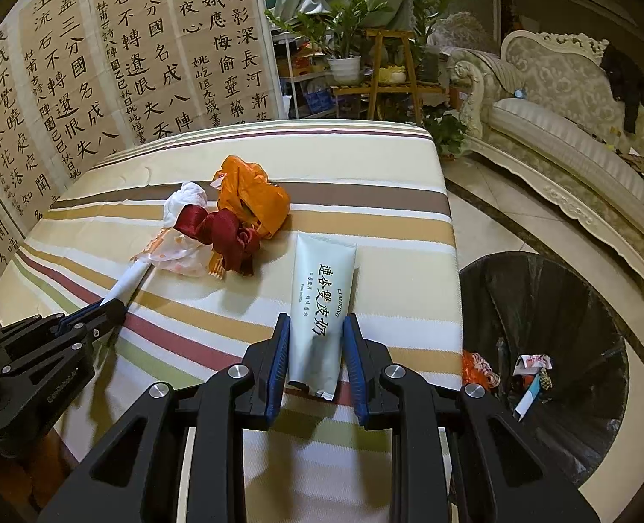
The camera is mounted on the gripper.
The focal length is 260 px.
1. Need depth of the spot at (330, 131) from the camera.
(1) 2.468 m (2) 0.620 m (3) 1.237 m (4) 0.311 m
(4) 0.311 m
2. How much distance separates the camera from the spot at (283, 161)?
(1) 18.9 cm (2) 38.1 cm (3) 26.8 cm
(3) 26.8 cm
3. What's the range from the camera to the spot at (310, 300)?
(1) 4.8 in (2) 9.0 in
(1) 4.8 in
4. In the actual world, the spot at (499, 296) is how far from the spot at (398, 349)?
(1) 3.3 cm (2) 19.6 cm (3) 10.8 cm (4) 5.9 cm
(2) 19.6 cm
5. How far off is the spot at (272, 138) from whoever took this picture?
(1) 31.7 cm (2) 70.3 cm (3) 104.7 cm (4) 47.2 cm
(1) 31.7 cm
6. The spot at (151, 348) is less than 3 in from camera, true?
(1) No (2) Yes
(1) No
